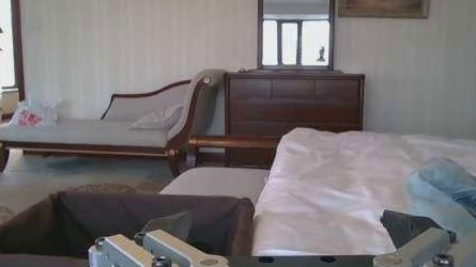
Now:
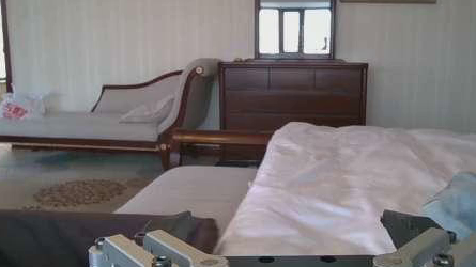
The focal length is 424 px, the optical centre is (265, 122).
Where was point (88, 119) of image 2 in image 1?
[98, 126]
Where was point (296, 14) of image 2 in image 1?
[296, 26]
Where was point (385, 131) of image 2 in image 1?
[381, 136]
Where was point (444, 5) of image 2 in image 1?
[435, 21]
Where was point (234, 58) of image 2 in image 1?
[239, 68]
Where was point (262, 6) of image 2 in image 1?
[264, 19]
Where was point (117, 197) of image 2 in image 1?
hidden
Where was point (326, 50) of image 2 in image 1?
[325, 62]
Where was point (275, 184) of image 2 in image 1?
[287, 180]
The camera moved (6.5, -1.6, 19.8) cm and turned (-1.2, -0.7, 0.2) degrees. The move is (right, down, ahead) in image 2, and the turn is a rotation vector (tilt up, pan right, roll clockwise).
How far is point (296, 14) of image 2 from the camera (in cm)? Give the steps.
In image 1: (296, 26)
Lens distortion: small
With the camera's turn undone = (296, 26) rotated by (1.2, 0.7, -0.2) degrees = (301, 16)
Disparity in x = 301 - 296 = 5 px, too small to triangulate
Depth: about 365.9 cm
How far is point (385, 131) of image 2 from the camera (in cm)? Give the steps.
In image 1: (381, 136)
Lens distortion: small
With the camera's turn undone = (381, 136) rotated by (1.2, 0.7, -0.2) degrees = (387, 127)
Disparity in y = 127 - 131 = -4 px, too small to triangulate
Depth: about 168.6 cm
